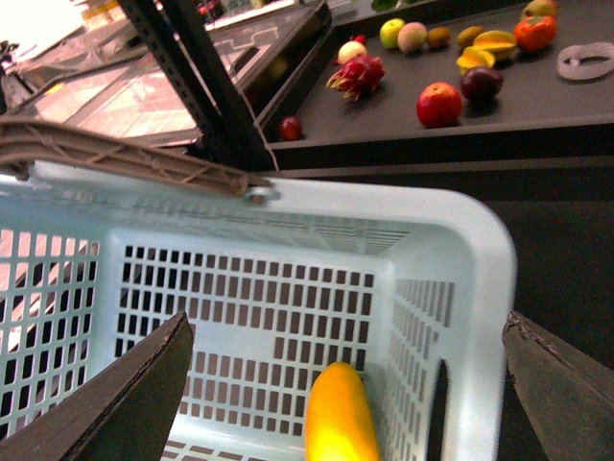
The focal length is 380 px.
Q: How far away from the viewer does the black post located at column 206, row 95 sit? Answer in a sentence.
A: The depth is 79.5 centimetres.
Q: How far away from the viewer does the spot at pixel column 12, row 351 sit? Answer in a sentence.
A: The depth is 33.1 centimetres.
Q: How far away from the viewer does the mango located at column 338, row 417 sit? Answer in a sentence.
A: The depth is 31.2 centimetres.
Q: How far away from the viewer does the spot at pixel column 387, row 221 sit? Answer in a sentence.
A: The depth is 18.8 centimetres.
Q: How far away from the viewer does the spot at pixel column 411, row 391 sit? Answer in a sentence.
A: The depth is 26.5 centimetres.
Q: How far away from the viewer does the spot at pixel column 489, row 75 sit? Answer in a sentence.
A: The depth is 80.6 centimetres.
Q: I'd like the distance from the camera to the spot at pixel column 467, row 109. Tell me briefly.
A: Around 84.2 centimetres.
